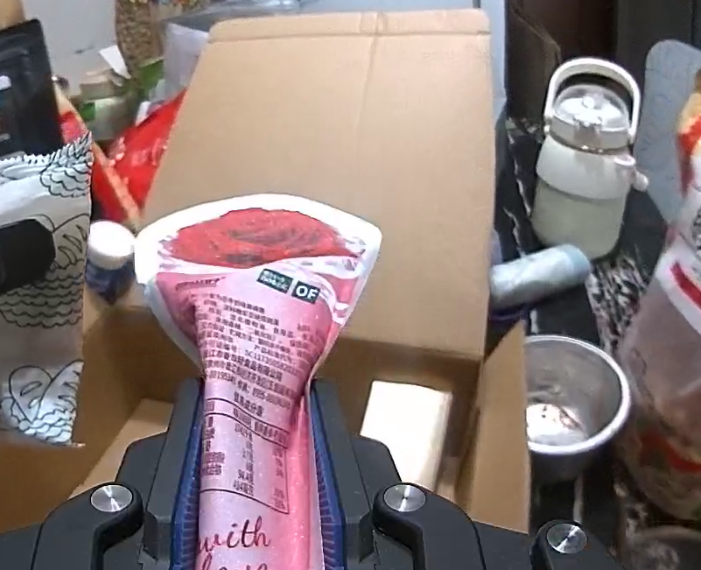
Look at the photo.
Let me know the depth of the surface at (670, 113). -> 63.5cm.
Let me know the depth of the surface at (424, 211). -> 31.4cm.
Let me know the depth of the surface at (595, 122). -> 43.7cm.
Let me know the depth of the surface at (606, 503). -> 29.5cm.
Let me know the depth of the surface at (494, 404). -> 24.4cm.
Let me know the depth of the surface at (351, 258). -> 15.1cm.
